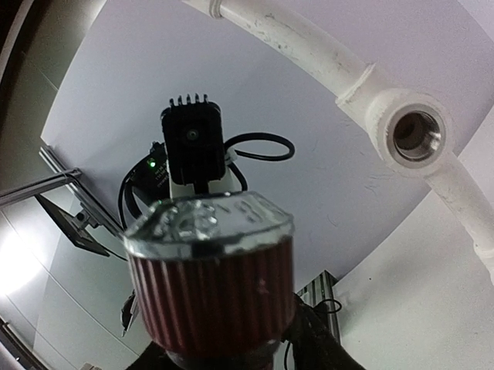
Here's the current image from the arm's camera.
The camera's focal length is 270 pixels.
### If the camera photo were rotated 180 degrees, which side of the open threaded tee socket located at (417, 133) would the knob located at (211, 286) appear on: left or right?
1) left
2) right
2

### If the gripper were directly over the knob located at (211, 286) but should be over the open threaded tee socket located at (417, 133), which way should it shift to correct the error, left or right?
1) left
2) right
2

